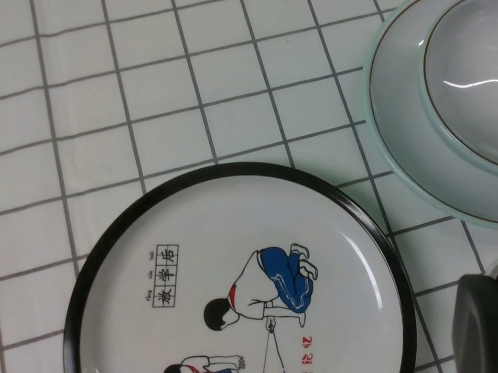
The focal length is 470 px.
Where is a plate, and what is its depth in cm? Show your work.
Pixel: (243, 279)
Edges: (83, 267), (402, 267)
Apparent size = 402 − 83 = 319 px
Actual size ≈ 17.8 cm
Depth = focal length × actual size / apparent size = 470 × 17.8 / 319 = 26.2 cm
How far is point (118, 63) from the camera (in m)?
0.32
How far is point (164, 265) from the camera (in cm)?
27.8
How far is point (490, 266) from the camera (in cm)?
29.3
